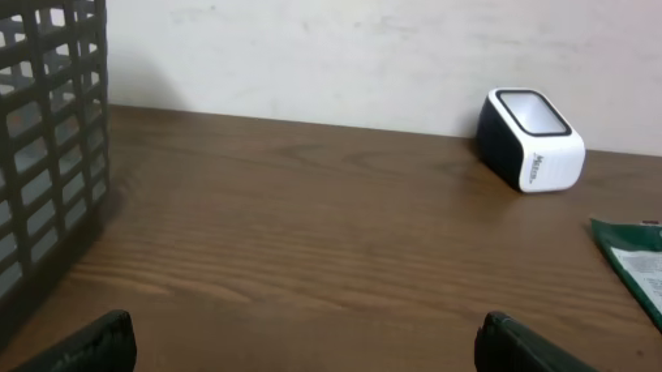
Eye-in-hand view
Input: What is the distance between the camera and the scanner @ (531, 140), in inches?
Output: 18.5 inches.
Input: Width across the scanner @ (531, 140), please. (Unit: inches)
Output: 4.0 inches.
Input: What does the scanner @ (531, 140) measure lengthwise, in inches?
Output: 5.6 inches.
